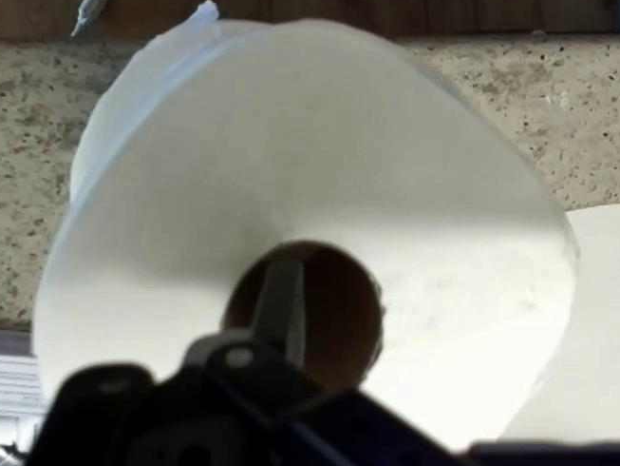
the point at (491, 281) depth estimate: 0.167 metres
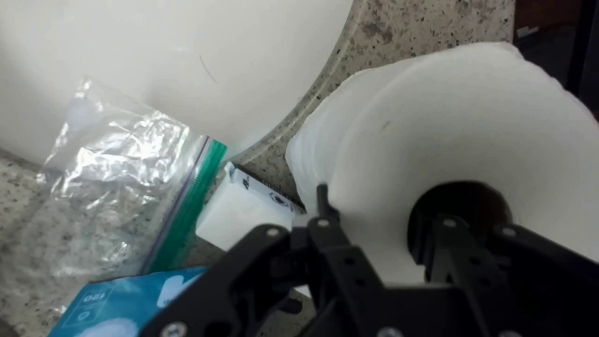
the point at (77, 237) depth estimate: 0.236 metres
